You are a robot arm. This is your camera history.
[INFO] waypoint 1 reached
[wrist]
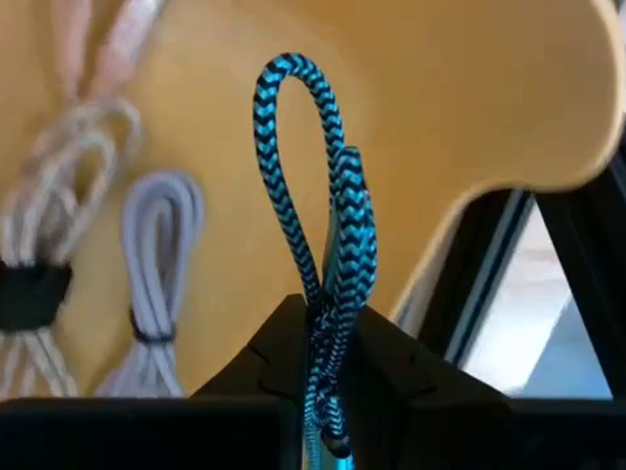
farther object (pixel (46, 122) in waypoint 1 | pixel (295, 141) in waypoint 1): pixel (295, 141) in waypoint 1
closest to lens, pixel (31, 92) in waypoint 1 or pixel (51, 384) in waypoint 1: pixel (31, 92) in waypoint 1
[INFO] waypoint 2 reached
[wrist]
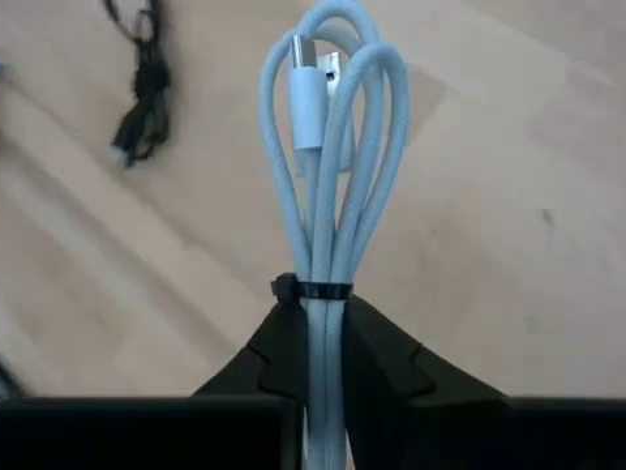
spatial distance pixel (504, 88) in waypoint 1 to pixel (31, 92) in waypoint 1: 4.8 in
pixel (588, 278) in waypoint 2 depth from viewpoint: 9.8 in
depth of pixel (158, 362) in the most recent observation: 13.0 in
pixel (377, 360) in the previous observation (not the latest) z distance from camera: 2.7 in
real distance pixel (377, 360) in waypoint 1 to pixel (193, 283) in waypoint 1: 4.0 in
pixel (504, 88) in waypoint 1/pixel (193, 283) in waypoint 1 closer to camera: pixel (504, 88) in waypoint 1
